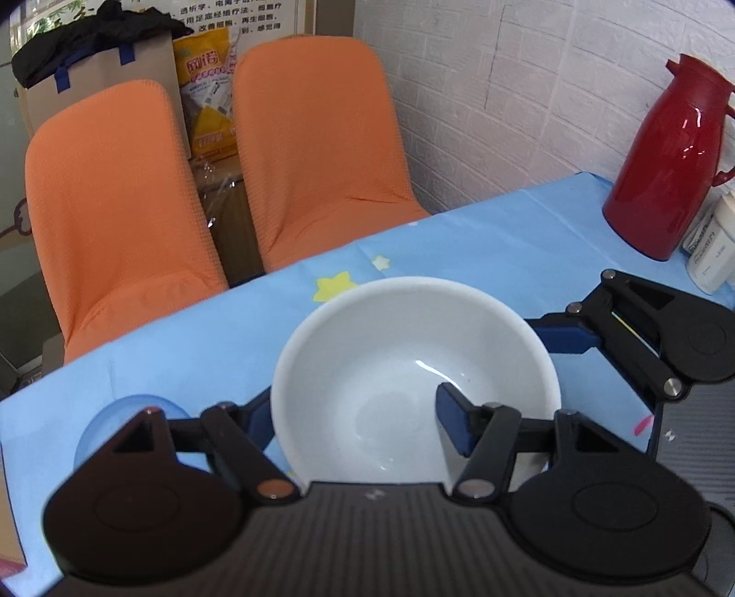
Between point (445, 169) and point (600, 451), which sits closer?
point (600, 451)

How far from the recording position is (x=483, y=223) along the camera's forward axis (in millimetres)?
358

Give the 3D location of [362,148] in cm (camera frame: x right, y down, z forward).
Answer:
(-3.5, -34.7, 70.1)

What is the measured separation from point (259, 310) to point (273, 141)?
0.472 metres

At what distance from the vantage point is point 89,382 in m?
0.196

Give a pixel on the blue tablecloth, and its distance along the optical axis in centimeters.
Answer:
[483, 248], 32.9 centimeters

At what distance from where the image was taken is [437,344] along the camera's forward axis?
16.1cm

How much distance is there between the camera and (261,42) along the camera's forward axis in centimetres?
77.2

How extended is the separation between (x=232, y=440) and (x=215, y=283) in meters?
0.583

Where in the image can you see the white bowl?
(414,381)

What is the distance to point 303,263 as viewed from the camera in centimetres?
29.7

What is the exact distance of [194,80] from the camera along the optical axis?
66.7cm

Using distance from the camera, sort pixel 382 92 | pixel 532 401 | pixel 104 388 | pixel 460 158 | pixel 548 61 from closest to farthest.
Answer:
pixel 532 401 < pixel 104 388 < pixel 548 61 < pixel 382 92 < pixel 460 158

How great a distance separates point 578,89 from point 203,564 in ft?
2.276

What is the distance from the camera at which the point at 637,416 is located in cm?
21.6

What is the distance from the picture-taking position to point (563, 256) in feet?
1.107

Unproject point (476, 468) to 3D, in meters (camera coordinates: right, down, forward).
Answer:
(0.021, 0.036, 0.067)

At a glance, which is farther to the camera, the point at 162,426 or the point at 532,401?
the point at 532,401

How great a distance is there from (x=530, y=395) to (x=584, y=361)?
0.170 metres
